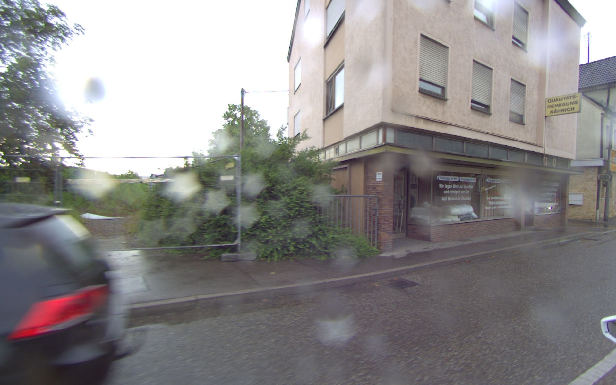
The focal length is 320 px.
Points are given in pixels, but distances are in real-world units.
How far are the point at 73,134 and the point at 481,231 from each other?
16215 millimetres

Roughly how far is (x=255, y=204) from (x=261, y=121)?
10.2 feet

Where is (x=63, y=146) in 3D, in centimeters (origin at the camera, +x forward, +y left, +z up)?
(1220, 953, 179)

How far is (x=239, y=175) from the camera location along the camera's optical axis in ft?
23.1

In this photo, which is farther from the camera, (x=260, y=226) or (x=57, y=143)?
(x=57, y=143)

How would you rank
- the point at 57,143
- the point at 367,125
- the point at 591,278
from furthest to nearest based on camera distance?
1. the point at 57,143
2. the point at 367,125
3. the point at 591,278

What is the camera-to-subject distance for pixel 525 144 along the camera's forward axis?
482 inches

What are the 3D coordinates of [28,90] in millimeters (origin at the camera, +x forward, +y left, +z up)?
(9851, 8781, 3131)

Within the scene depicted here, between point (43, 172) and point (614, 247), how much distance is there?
770 inches

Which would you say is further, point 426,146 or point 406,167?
point 406,167

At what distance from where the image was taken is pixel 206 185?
23.1ft

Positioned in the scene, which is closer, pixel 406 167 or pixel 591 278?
pixel 591 278

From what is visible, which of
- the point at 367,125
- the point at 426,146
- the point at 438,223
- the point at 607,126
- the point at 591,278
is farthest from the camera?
the point at 607,126

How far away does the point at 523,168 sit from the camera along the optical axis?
45.4 feet

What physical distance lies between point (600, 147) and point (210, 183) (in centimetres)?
2389

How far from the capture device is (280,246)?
22.7 feet

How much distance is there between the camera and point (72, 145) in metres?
12.1

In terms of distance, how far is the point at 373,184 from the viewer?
7983mm

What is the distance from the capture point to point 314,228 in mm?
7178

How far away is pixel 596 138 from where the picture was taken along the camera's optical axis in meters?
18.9

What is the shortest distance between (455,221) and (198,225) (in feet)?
25.3

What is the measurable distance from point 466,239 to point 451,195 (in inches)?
53.6

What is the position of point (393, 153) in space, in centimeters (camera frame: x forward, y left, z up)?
(790, -208, 99)
